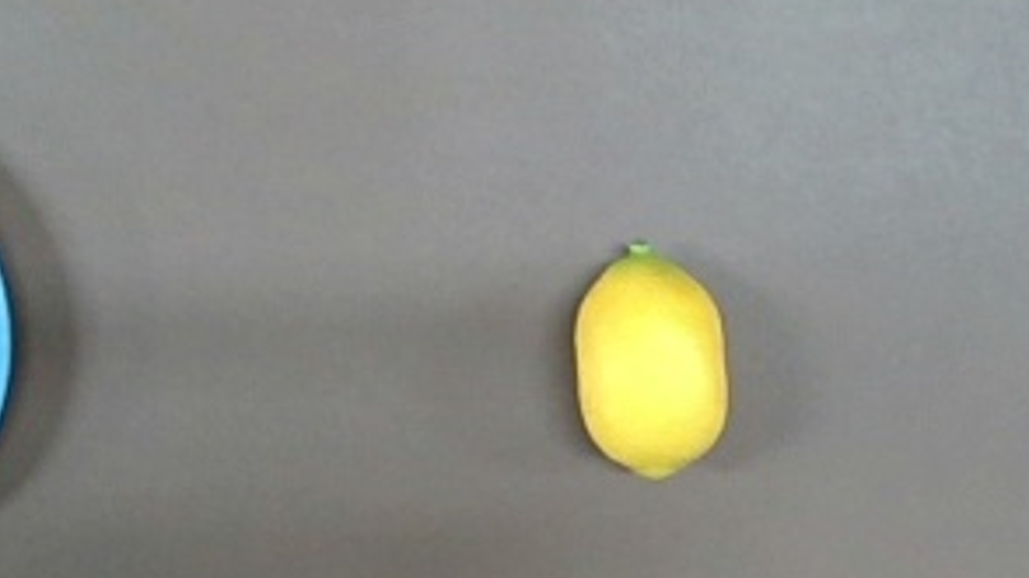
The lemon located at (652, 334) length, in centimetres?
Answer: 9
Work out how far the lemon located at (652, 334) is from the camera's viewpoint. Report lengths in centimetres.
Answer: 50
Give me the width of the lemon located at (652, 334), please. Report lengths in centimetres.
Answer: 5
